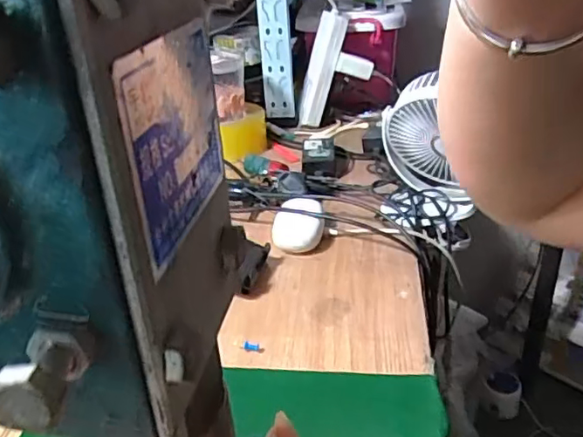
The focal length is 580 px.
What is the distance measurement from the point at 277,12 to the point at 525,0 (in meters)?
0.803

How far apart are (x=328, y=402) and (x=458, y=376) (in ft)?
1.909

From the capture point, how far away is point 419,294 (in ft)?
1.827

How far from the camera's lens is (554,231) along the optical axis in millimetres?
301

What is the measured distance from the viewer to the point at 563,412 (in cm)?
136.6

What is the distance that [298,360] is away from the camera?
487 millimetres

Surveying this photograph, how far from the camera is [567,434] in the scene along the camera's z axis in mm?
1333

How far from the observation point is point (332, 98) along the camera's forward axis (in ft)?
3.307

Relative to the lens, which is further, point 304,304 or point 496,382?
point 496,382

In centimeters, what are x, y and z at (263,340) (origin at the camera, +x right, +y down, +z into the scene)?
(-2.5, 10.9, 51.0)

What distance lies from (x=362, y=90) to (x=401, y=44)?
0.426ft

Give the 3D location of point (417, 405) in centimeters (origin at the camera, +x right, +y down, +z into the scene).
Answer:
(9.5, 14.0, 43.3)

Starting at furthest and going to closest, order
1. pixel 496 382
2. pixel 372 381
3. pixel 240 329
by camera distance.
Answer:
pixel 496 382 > pixel 240 329 > pixel 372 381

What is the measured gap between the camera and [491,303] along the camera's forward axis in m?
1.506

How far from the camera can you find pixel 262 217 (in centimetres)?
70.1

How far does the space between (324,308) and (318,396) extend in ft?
0.367

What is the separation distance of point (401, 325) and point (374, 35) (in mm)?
655

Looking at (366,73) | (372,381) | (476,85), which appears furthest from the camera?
(366,73)

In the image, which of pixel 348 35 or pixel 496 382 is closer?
pixel 348 35

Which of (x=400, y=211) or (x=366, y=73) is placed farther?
(x=366, y=73)

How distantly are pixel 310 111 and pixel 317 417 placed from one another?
2.161ft

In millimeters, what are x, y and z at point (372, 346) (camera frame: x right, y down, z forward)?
(69, 110, 496)

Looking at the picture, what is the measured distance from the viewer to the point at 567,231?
296 mm
